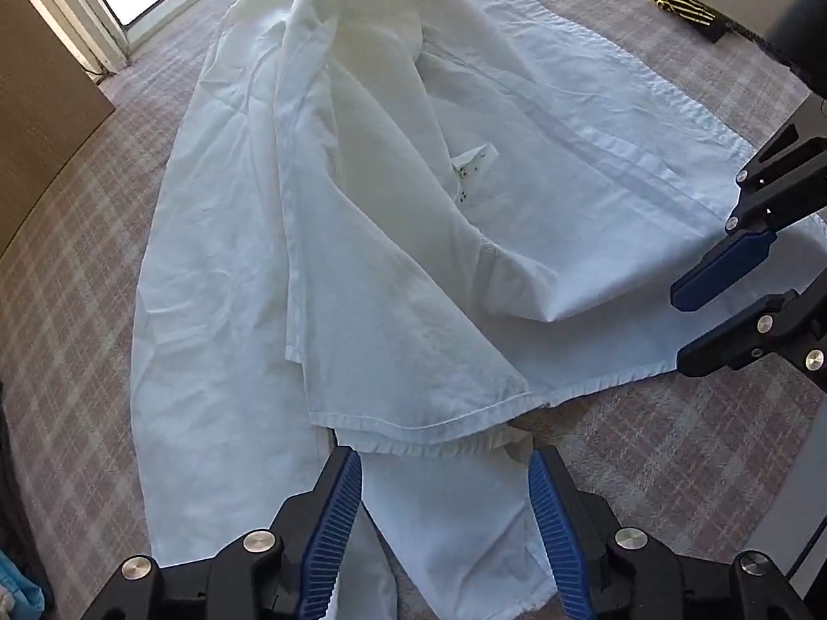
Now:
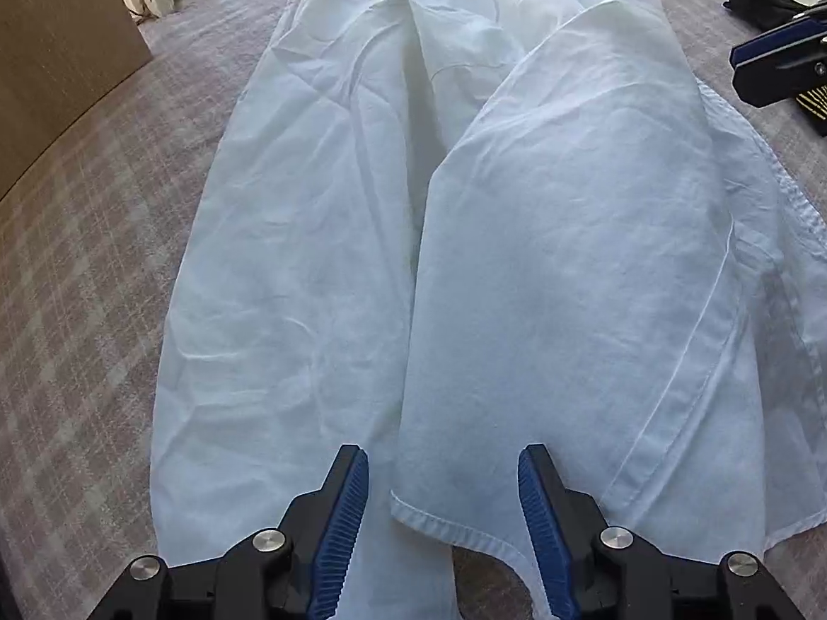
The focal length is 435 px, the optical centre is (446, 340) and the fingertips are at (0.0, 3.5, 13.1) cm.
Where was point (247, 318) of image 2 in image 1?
[192, 277]
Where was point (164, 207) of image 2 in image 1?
[134, 218]
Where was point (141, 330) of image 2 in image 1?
[123, 307]
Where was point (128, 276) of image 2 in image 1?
[112, 273]
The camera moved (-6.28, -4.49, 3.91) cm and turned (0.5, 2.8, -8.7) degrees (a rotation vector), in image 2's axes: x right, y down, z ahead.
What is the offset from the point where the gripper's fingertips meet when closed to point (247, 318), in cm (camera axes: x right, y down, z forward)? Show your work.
Match in image 1: (192, 277)
Lens distortion: too large to triangulate
Estimated depth ≈ 15.6 cm
Right of the camera ≈ -7.7 cm
Down from the camera ≈ -0.8 cm
From the fingertips = (right, down, depth) - fingertips = (-7.7, -0.8, 15.6) - (0.0, 3.5, 13.1) = (-7.7, -4.3, 2.5) cm
Would the fingertips close on that exact spot? no
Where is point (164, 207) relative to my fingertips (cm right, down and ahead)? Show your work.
Match in image 1: (134, 218)
Lens distortion: too large to triangulate
Estimated depth ≈ 18.7 cm
Right of the camera ≈ -14.9 cm
Down from the camera ≈ -7.0 cm
From the fingertips = (right, down, depth) - fingertips = (-14.9, -7.0, 18.7) - (0.0, 3.5, 13.1) = (-14.9, -10.5, 5.6) cm
Would the fingertips close on that exact spot? no
